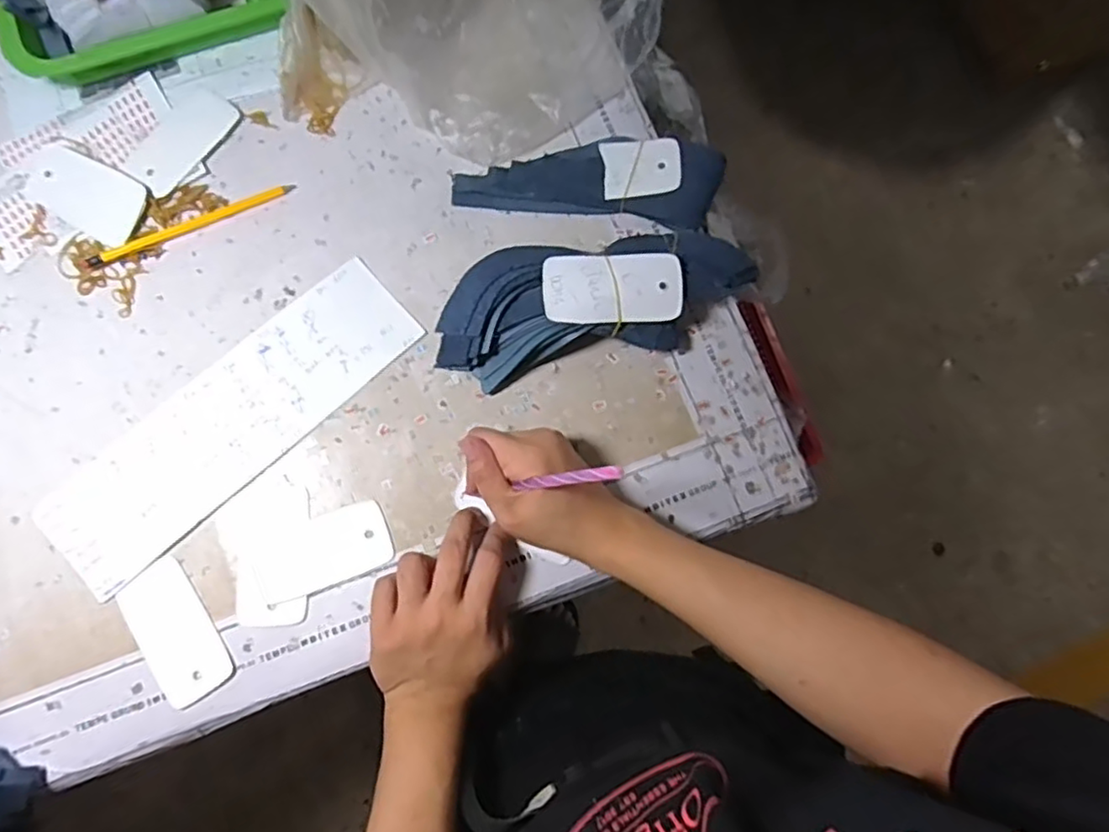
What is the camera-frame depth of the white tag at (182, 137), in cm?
55.0
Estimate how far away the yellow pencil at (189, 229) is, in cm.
54.1
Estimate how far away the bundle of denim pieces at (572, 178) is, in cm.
54.9
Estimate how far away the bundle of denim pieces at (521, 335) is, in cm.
51.7
